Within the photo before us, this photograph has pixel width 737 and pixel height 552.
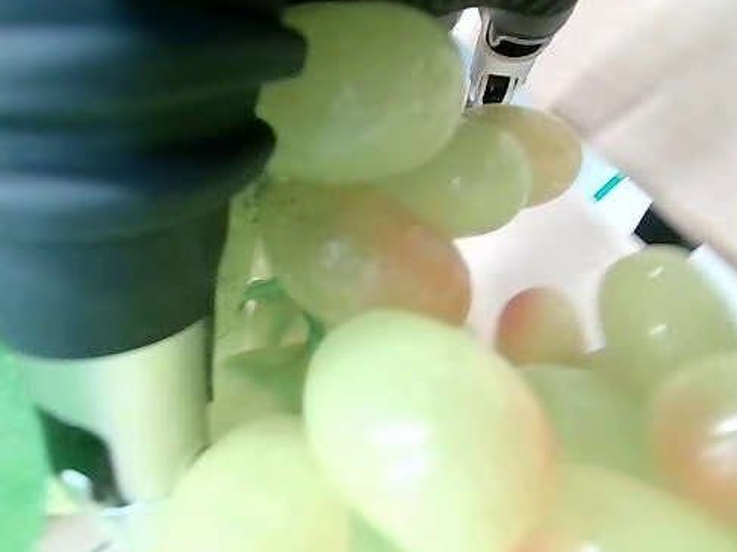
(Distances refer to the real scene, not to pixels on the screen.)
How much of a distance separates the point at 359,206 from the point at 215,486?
0.156 feet

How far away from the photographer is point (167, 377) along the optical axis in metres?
0.065

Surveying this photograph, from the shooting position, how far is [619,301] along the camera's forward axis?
111 mm

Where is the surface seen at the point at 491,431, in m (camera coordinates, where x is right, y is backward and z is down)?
(0.016, -0.065, 0.021)

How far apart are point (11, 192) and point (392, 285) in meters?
0.052

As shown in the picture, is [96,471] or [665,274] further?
[665,274]

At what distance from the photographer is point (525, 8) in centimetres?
8.7

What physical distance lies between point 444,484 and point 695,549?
3.9 cm

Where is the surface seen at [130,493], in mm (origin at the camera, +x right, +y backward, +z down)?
(-35, -69, 32)

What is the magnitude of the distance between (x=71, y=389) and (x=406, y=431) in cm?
4.5

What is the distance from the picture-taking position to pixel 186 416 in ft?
0.227

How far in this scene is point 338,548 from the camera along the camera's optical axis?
71 mm

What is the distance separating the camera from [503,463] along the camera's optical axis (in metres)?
0.065

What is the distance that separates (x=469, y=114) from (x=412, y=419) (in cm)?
7.1

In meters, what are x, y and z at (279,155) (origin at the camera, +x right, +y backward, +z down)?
(-0.013, -0.070, -0.018)

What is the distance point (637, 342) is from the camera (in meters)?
0.104

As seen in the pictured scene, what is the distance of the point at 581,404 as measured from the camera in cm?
9.4

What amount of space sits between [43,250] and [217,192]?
0.76 inches

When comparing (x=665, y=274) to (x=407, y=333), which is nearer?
(x=407, y=333)

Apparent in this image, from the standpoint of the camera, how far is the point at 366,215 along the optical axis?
77 millimetres
